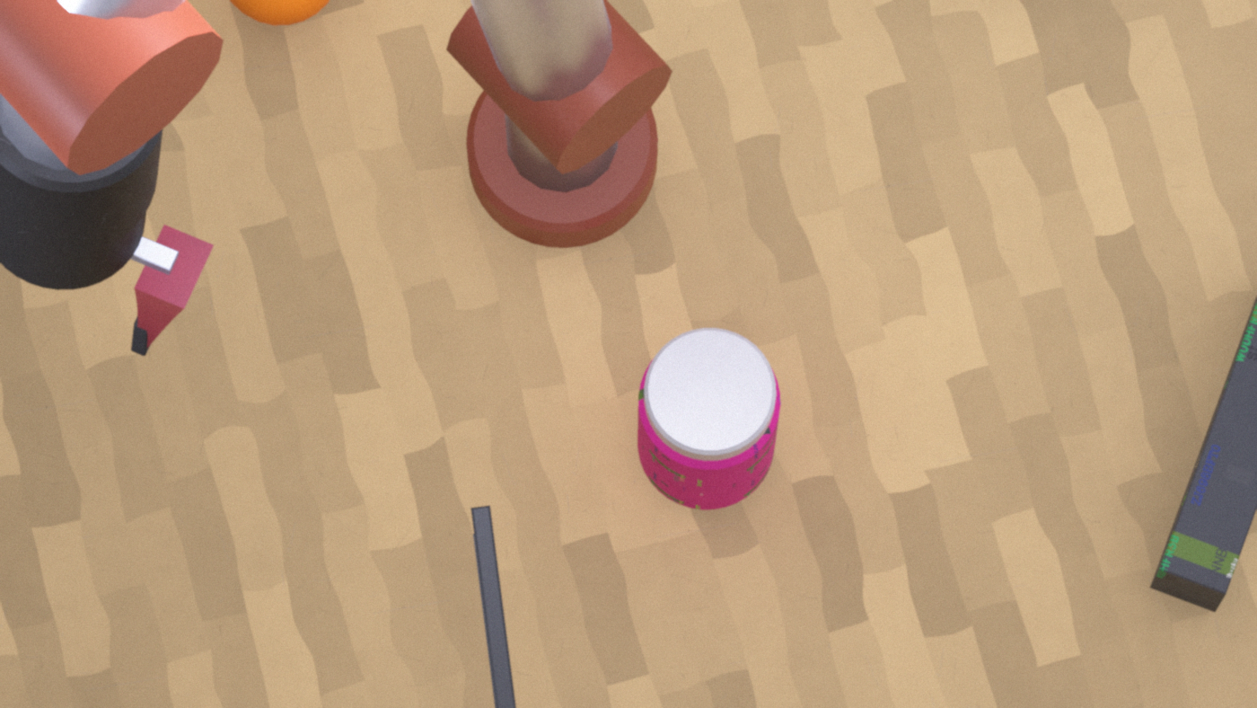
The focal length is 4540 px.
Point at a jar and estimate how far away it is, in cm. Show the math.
Pixel: (707, 419)
Endpoints: (637, 418), (777, 418)
Size in the image = 777 - 637 = 140 px
Physical size ≈ 7.1 cm
Distance = focal length · physical size / size in the image = 4540 · 7.1 / 140 = 230.2 cm
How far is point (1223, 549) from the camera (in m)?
2.293
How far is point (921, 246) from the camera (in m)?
2.381
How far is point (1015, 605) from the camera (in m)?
2.330
